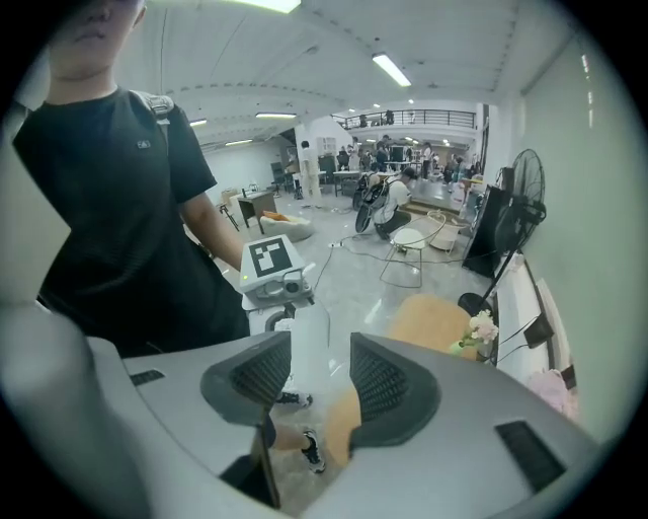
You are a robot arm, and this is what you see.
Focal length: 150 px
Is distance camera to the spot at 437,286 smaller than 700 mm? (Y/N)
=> N
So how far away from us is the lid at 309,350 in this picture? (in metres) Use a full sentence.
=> From the lens, the lid at 309,350 is about 0.171 m away.
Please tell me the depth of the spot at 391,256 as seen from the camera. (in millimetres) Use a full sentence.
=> The spot at 391,256 lies at roughly 2000 mm from the camera.
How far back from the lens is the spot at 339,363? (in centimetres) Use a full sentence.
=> In camera coordinates, the spot at 339,363 has a depth of 102.6 cm.
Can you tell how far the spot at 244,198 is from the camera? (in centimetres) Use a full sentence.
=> From where the picture was taken, the spot at 244,198 is about 286.0 cm away.
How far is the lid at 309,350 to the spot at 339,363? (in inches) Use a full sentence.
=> The 3D distance between the lid at 309,350 and the spot at 339,363 comes to 43.5 in.
